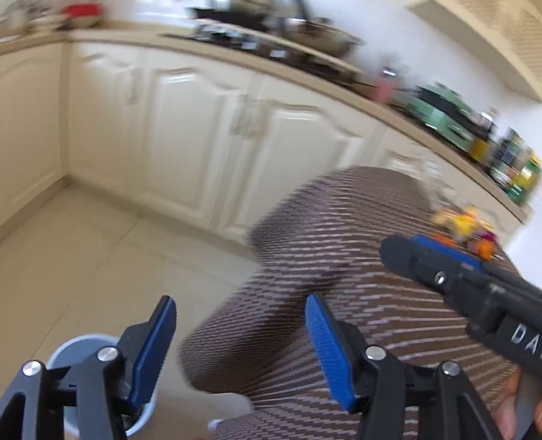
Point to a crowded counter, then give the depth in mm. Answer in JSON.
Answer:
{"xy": [282, 45], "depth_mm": 821}

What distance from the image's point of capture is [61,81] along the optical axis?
2.554ft

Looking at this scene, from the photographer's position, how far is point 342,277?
0.825 ft

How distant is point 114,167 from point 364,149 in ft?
3.21

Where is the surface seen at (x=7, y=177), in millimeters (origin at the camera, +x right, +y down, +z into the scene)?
(-998, -183, 674)

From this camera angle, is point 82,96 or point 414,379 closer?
point 414,379

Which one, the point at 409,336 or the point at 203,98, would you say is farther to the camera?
the point at 203,98

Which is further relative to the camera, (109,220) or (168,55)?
(109,220)

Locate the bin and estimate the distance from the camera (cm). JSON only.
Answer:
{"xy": [78, 345], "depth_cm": 44.4}

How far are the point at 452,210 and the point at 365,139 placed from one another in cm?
42.3

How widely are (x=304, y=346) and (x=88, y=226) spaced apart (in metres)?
1.09

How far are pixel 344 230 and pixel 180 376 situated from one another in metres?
0.71

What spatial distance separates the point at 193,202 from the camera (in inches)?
41.41

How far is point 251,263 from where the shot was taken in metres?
1.17

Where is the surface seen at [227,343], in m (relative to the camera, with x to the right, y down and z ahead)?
(-0.061, 0.183, 0.374)

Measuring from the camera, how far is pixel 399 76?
1096 mm

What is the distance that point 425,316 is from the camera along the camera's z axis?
0.21 metres

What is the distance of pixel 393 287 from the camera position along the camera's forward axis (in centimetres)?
23.3

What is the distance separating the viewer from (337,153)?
0.85 m
